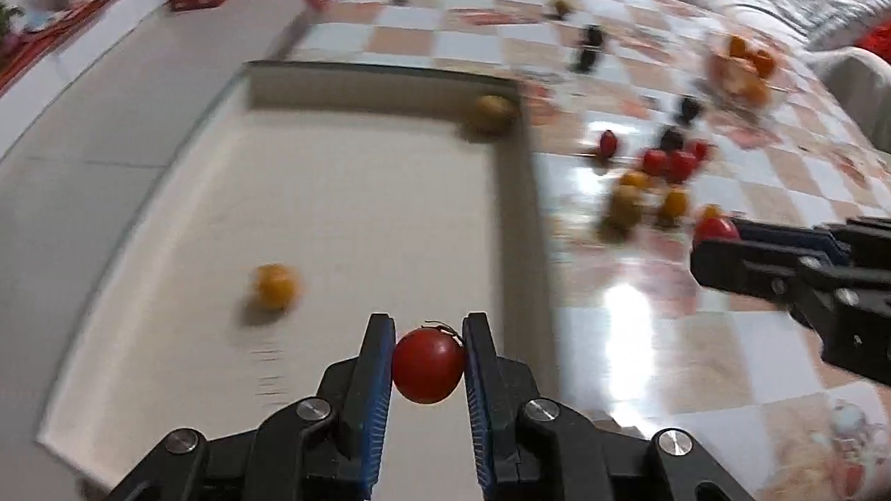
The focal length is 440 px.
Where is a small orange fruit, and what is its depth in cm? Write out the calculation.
Pixel: (275, 285)
Edges: (276, 263), (276, 314)
Size in the image = 314 − 263 = 51 px
Physical size ≈ 2.2 cm
Depth = focal length × physical size ÷ size in the image = 440 × 2.2 ÷ 51 = 19.0 cm
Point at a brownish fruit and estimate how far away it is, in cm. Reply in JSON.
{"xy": [491, 111], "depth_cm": 28.4}
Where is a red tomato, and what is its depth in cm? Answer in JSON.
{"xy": [428, 365], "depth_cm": 10.3}
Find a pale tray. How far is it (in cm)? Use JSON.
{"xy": [353, 184], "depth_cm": 25.4}
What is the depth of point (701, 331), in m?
0.201
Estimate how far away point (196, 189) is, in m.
0.239
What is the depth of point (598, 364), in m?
0.189
